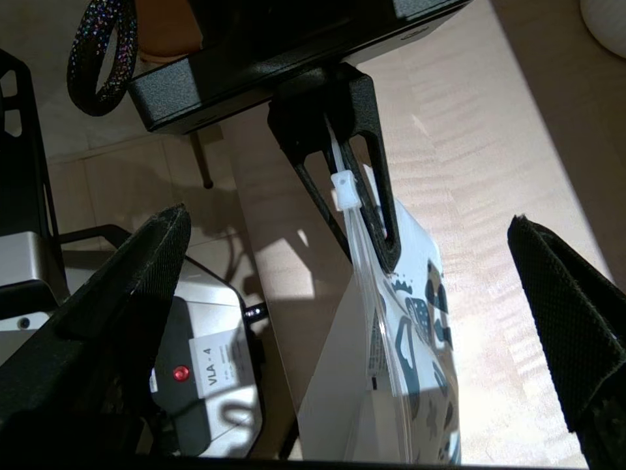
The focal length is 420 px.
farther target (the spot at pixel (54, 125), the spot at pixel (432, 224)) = The spot at pixel (54, 125)
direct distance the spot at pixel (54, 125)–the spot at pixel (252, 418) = 922 millimetres
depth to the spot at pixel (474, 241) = 266 millimetres
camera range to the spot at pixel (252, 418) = 710 millimetres
